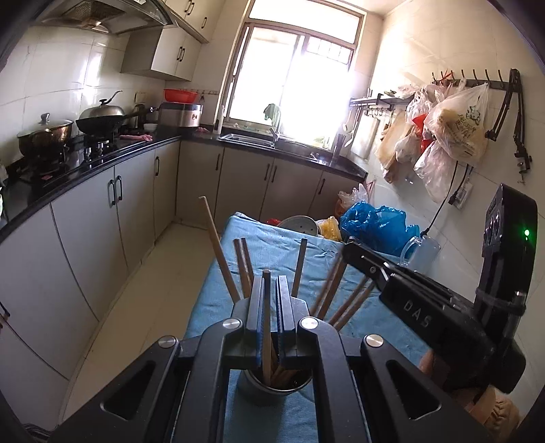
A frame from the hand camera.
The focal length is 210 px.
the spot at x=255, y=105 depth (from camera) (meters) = 1.819
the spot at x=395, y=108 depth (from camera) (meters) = 1.067
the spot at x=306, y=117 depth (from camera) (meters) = 1.829
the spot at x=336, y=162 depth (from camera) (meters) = 1.687
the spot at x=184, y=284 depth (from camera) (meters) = 1.203
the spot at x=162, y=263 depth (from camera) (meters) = 1.294
